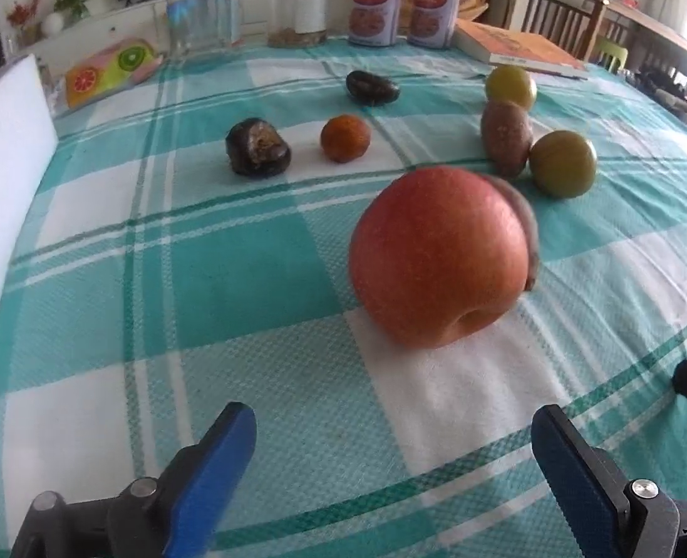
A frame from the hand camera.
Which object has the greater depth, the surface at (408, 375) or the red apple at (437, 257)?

The surface at (408, 375).

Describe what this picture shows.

Two gripper fingers reach over a table with a teal and white checked cloth, where a red apple sits among several smaller round and oval items.

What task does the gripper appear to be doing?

Probably reaching to pick up fruit

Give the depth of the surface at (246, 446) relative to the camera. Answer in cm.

~10.6cm.

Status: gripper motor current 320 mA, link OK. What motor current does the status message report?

The reported gripper motor current is 320 mA.

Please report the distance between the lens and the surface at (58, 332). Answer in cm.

~15.5cm.

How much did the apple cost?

I can't tell the apple's price from a photo.

